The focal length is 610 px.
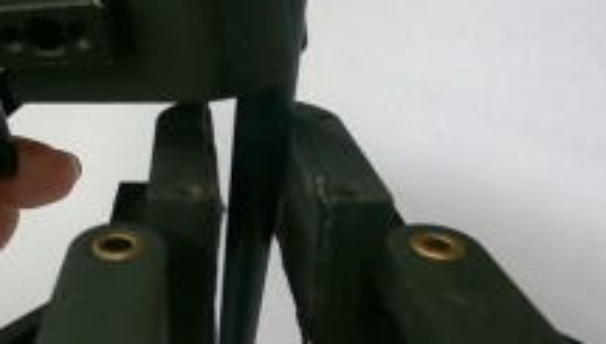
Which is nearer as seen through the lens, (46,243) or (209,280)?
(209,280)

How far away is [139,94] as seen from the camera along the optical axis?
0.062 meters

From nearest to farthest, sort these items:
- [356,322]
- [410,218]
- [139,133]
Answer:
[356,322], [410,218], [139,133]

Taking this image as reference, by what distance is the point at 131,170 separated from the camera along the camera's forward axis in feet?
1.226

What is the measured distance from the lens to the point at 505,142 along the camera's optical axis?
0.286m

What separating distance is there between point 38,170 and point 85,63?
5.8 centimetres

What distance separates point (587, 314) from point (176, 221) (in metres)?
0.185

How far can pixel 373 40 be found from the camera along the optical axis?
0.365 m

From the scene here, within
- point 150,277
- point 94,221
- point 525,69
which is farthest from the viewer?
point 94,221

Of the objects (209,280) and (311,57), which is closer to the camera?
(209,280)

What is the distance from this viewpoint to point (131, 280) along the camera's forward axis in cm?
7.4

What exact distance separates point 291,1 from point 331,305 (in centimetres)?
4.9

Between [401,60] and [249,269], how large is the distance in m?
0.256

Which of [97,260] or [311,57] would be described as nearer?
[97,260]

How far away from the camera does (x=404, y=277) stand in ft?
0.271

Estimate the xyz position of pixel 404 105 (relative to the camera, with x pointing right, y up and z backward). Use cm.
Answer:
(4.9, 3.4, -32.2)

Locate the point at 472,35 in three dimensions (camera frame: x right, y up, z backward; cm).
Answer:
(8.6, 7.2, -33.6)

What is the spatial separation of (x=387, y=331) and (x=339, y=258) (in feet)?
0.038

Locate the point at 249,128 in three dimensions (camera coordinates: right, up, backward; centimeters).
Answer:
(-0.9, 0.7, -9.9)

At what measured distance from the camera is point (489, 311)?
0.256 feet

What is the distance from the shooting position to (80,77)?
6.3 cm

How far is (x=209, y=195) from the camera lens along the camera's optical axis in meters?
0.088

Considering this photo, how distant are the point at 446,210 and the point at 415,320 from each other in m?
0.202
